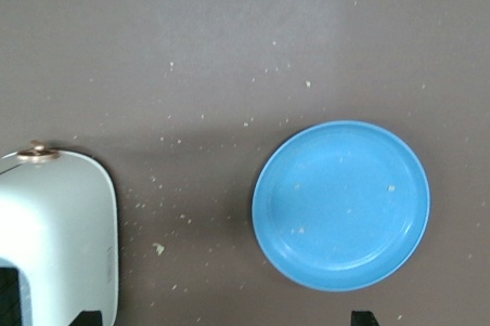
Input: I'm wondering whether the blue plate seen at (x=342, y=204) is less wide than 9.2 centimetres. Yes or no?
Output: no
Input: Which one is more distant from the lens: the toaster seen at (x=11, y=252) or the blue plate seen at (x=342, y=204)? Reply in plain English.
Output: Of the toaster seen at (x=11, y=252) and the blue plate seen at (x=342, y=204), the camera is farther from the blue plate.
